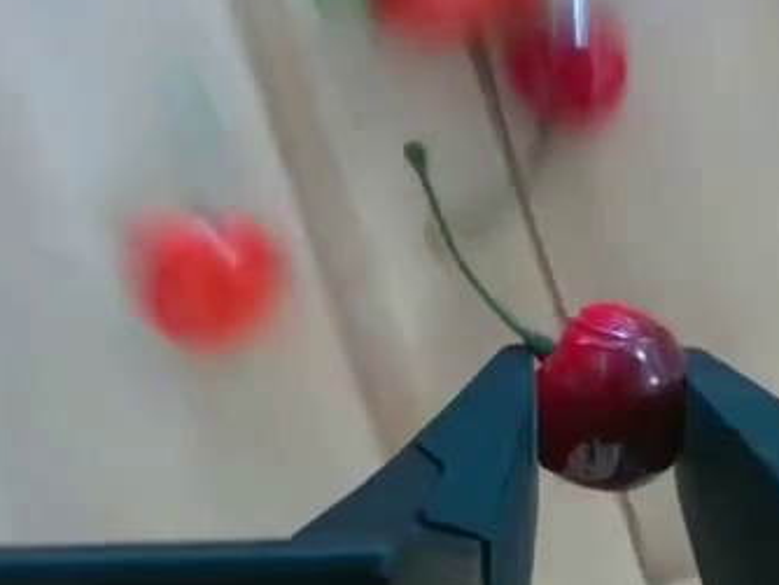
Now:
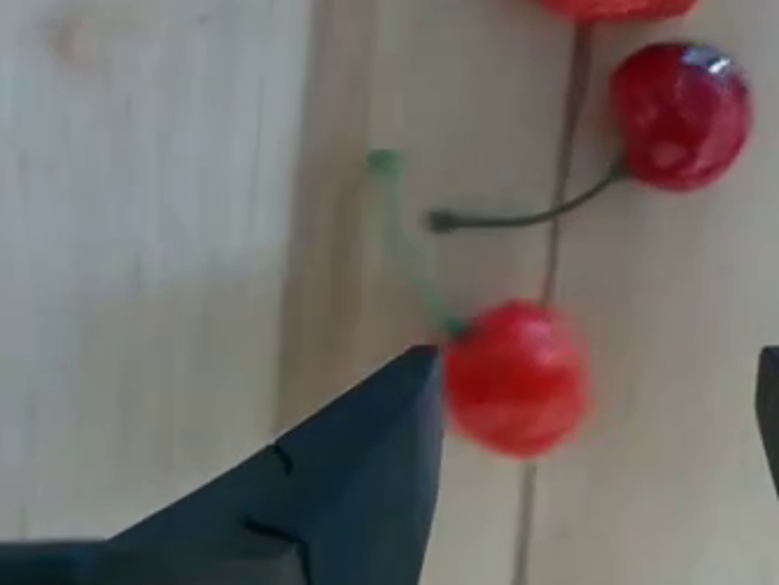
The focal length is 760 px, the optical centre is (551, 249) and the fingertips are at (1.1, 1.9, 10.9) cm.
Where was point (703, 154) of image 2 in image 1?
[596, 81]
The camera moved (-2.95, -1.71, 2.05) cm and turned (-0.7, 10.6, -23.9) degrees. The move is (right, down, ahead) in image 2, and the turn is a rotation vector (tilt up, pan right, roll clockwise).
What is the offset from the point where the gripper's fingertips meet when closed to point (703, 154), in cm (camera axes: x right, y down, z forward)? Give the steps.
Same point in image 1: (596, 81)
Lens distortion: small
Corrected for the turn = (596, 81) rotated by (0.7, -10.6, 23.9) degrees = (525, 76)
Parallax in x = 525 - 703 = -178 px
Pixels from centre = 525 - 551 = -26 px
Depth = (focal length · move right - pixels from centre · move ahead) / parallax = (760 · (-2.95) - (-26) · 2.05) / (-178) = (-2242 - (-53.3)) / (-178) = -2188.7 / (-178) = 12.3 cm
Right of the camera = (x - centre x) · depth / focal length = (703 - 551) · 12.3 / 760 = 2.5 cm
Down from the camera = (y - centre y) · depth / focal length = (154 - 249) · 12.3 / 760 = -1.5 cm
Offset = (right, down, depth) - fingertips = (2.5, -1.5, 12.3) - (1.1, 1.9, 10.9) = (1.4, -3.4, 1.4) cm
Between the fingers? no
